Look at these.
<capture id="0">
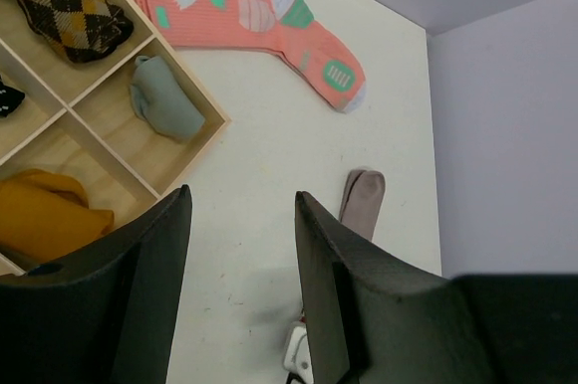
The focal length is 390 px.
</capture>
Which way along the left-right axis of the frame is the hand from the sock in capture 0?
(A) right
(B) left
A
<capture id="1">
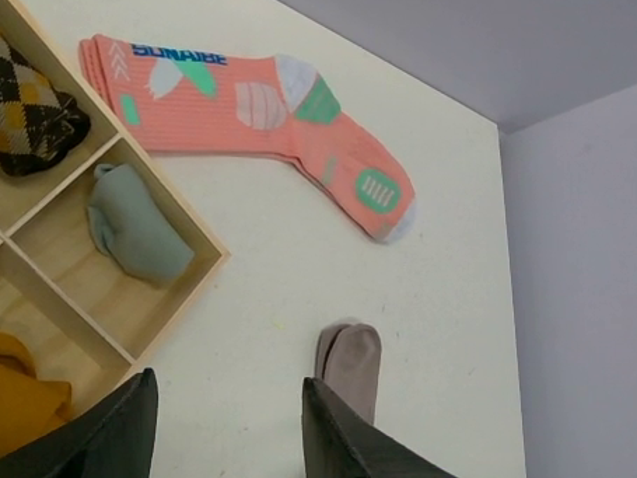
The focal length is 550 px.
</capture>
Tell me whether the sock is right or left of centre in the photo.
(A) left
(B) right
A
